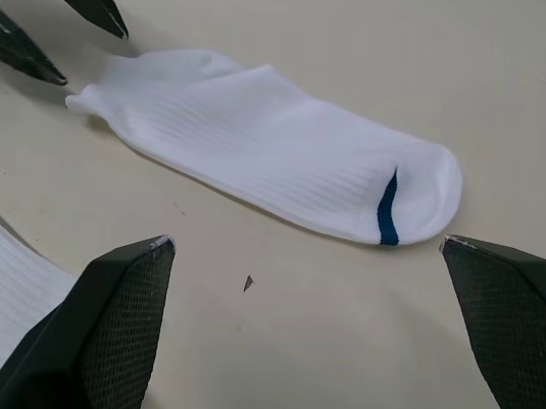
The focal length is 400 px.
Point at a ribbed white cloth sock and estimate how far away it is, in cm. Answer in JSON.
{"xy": [349, 177], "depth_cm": 20.8}
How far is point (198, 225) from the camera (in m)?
0.190
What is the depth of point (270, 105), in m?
0.242
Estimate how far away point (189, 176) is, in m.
0.208
